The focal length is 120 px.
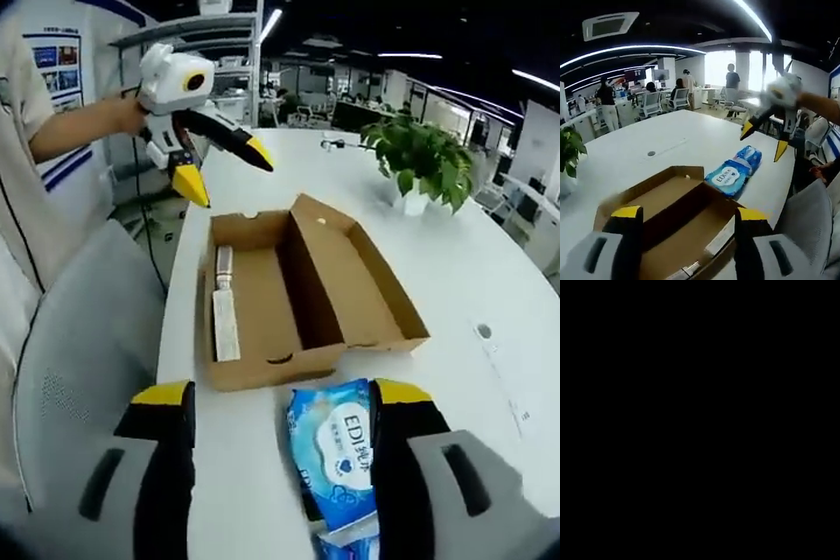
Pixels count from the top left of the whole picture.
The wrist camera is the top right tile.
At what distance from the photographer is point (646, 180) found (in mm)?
354

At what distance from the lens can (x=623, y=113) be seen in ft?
8.22

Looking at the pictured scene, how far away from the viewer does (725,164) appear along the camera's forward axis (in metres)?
0.47

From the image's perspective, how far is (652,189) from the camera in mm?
360

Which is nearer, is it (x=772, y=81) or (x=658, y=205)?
(x=772, y=81)

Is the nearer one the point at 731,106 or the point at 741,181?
the point at 741,181

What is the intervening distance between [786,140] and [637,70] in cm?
341.6

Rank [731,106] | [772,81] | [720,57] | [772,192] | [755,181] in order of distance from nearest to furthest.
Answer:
[772,81] < [772,192] < [755,181] < [731,106] < [720,57]

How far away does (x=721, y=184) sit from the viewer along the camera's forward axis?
368 mm

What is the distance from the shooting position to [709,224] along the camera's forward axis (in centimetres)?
27.5

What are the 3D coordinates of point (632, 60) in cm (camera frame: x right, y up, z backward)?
(-310.2, 396.5, -438.4)

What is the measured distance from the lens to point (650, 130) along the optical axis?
0.83m

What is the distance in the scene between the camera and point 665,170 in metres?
0.41

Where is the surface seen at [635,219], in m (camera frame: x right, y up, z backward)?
(-0.049, -0.060, -0.070)

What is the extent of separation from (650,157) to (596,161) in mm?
344

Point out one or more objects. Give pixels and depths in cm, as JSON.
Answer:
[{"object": "white table", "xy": [642, 145], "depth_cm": 64.6}]

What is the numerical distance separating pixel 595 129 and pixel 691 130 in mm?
3018

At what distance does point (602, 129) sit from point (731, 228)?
10.691 ft
